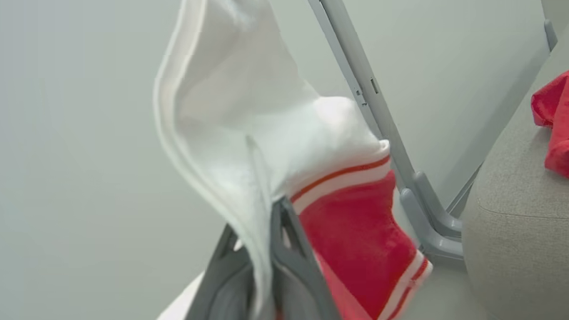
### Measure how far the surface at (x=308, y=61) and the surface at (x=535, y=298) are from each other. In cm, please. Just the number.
52.8

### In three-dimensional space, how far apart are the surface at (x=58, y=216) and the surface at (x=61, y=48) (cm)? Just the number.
21.3

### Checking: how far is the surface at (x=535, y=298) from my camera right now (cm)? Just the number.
50.0

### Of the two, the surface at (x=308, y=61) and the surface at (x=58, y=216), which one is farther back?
surface at (x=308, y=61)

